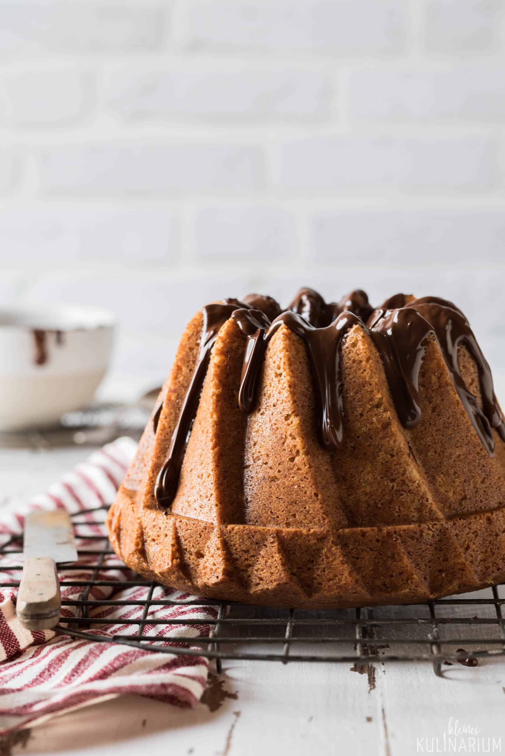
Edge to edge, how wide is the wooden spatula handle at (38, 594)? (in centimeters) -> Somewhere near 1.9 cm.
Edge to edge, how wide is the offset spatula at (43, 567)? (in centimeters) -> Somewhere near 2.4 cm.
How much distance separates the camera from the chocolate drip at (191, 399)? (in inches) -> I'd say 25.0 in.
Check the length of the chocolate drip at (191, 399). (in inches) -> Roughly 4.3 in.
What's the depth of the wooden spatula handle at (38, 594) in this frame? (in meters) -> It's about 0.561 m away.
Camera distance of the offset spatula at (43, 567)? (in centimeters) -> I'd say 59.5 cm.
